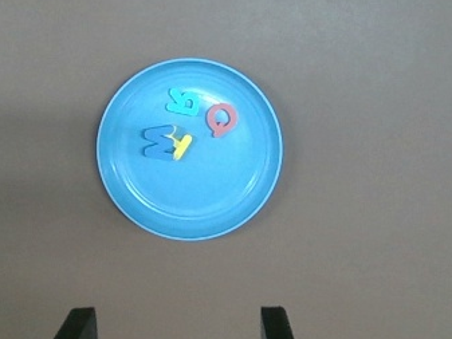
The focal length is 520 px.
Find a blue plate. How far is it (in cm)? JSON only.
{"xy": [189, 145], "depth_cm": 56.9}
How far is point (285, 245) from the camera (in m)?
0.596
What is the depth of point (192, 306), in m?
0.605
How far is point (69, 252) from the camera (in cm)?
59.3
